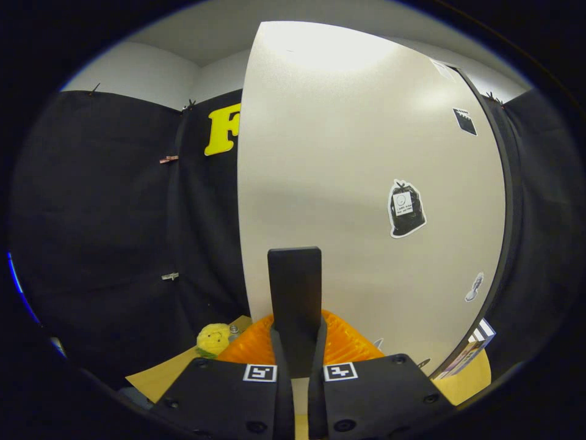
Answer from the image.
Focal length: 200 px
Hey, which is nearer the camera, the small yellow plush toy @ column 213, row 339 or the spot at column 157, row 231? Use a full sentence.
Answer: Between the small yellow plush toy @ column 213, row 339 and the spot at column 157, row 231, the one more in the foreground is the small yellow plush toy @ column 213, row 339.
